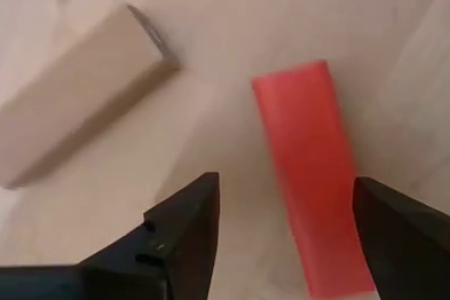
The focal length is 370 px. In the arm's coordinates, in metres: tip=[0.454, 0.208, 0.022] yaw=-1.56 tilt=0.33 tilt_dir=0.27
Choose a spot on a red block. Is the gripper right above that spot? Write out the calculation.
Red block: at (312, 173)
Going straight down, the gripper lands at: (292, 194)
Offset right in the picture ≈ 0.006 m
Offset up in the picture ≈ 0.007 m
Picture right, in the arm's axes = (cos(yaw), sin(yaw)) = (cos(-1.56), sin(-1.56)) = (0.011, -1.000)
Picture up, in the arm's axes = (-sin(yaw), cos(yaw)) = (1.000, 0.011)
Move = offset right · picture right + offset up · picture up = 0.006 · (0.011, -1.000) + 0.007 · (1.000, 0.011) = (0.007, -0.006) m
New position = tip + move = (0.454, 0.208) + (0.007, -0.006) = (0.461, 0.202) m
Length of the move = √(0.007² + (-0.006)²) = 0.009 m
Lined up (within 0.02 m)? 0.009 < 0.02, so yes
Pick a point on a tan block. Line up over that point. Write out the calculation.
Tan block: at (70, 93)
Going straight down, the gripper lands at: (292, 194)
Offset right in the picture ≈ -0.073 m
Offset up in the picture ≈ 0.033 m
Picture right, in the arm's axes = (cos(yaw), sin(yaw)) = (cos(-1.56), sin(-1.56)) = (0.011, -1.000)
Picture up, in the arm's axes = (-sin(yaw), cos(yaw)) = (1.000, 0.011)
Move = offset right · picture right + offset up · picture up = -0.073 · (0.011, -1.000) + 0.033 · (1.000, 0.011) = (0.032, 0.073) m
New position = tip + move = (0.454, 0.208) + (0.032, 0.073) = (0.486, 0.281) m
Length of the move = √(0.032² + 0.073²) = 0.080 m
Lined up already (within 0.02 m)? 0.080 ≥ 0.02, so no
